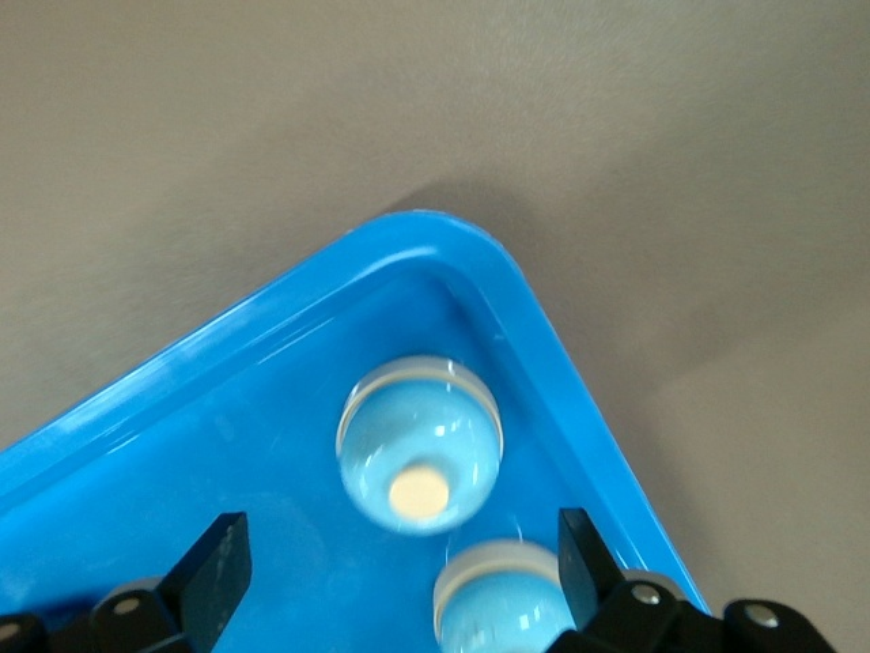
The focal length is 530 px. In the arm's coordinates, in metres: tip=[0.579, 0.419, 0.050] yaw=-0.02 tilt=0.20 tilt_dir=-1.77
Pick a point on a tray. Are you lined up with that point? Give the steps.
Tray: at (222, 425)
Where the gripper would land: (406, 493)
Offset right in the picture: about -0.078 m
Offset up in the picture: about 0.004 m
Picture right, in the arm's axes = (cos(yaw), sin(yaw)) = (cos(-0.02), sin(-0.02)) = (1.000, -0.020)
Picture up, in the arm's axes = (-sin(yaw), cos(yaw)) = (0.020, 1.000)
Move = offset right * picture right + offset up * picture up = -0.078 * (1.000, -0.020) + 0.004 * (0.020, 1.000) = (-0.078, 0.006) m
New position = tip + move = (0.579, 0.419) + (-0.078, 0.006) = (0.501, 0.425) m
Length of the move = sqrt((-0.078)^2 + 0.006^2) = 0.078 m
Lined up (within 0.02 m)? 0.078 >= 0.02, so no
